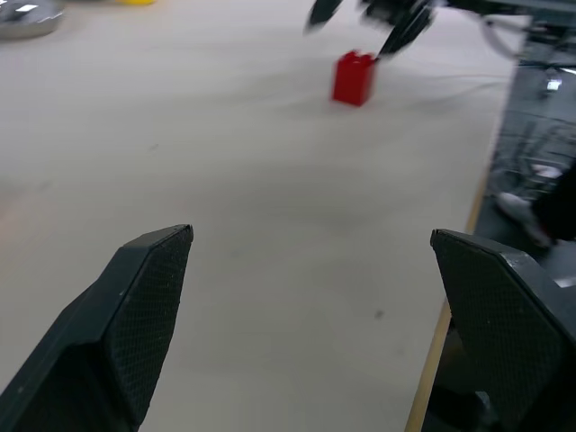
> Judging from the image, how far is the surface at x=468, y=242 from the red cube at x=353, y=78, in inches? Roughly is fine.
11 in
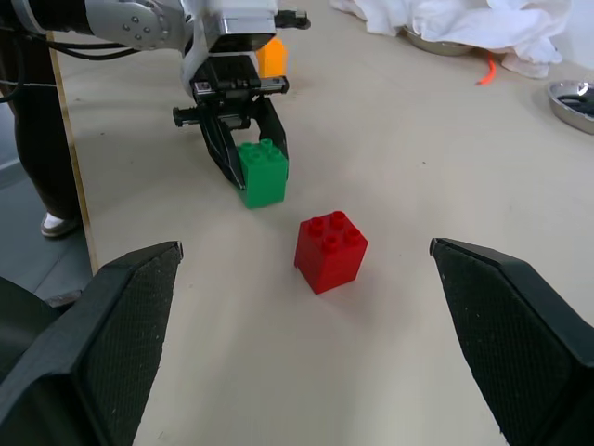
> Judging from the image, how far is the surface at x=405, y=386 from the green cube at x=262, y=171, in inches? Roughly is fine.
6 in
